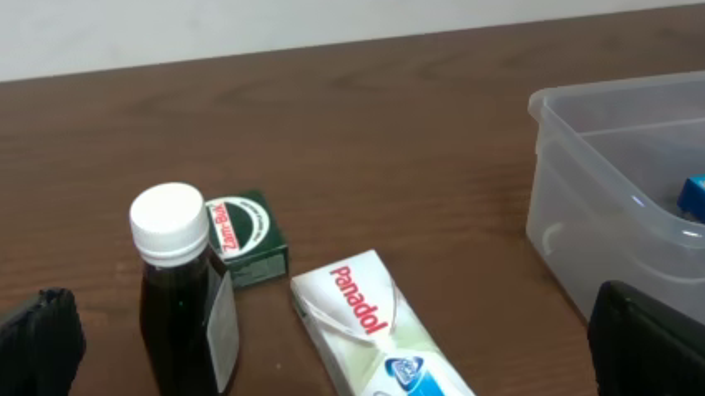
To avoid the white-green Panadol box at (397, 383), the gripper should sidestep left.
Increasing the gripper's distance from the bottle requires a lateral move to the right.
Looking at the gripper, you'd find the small green box at (249, 246) off to the left in this shot.
In image terms, the vertical direction the white-green Panadol box at (397, 383) must move to reach the small green box at (249, 246) is up.
Gripper direction (vertical, image) to get closer to the bottle: down.
